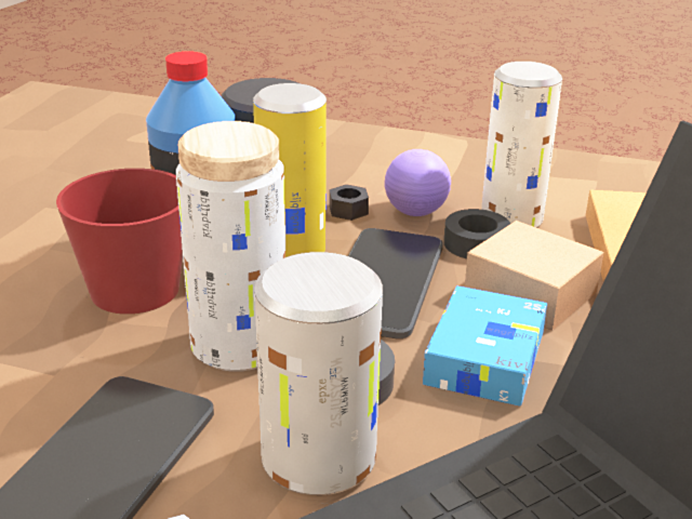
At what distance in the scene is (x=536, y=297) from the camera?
0.660 meters

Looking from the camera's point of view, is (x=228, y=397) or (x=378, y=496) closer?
(x=378, y=496)

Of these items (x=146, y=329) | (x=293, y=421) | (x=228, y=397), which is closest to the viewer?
(x=293, y=421)

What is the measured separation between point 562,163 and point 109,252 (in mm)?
470

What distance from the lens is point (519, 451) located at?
1.757ft

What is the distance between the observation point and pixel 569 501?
0.501 m

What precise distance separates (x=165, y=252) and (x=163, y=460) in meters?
0.173

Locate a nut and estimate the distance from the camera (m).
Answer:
(348,202), 0.795 m

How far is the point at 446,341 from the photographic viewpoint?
1.981 ft

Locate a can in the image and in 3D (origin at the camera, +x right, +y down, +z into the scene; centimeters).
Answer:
[300, 159], at (-3.3, -7.3, 68.5)

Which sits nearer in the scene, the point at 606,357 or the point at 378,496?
the point at 378,496

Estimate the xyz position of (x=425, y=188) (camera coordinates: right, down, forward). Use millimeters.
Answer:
(66, -59, 776)

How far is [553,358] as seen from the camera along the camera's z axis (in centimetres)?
63.4

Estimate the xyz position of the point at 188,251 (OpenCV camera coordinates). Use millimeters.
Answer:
(-97, -5, 579)

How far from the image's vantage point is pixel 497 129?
2.457ft

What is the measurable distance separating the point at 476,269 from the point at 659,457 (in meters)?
0.221

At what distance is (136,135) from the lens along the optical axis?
956 mm

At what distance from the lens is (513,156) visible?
749 millimetres

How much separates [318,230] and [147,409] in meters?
0.215
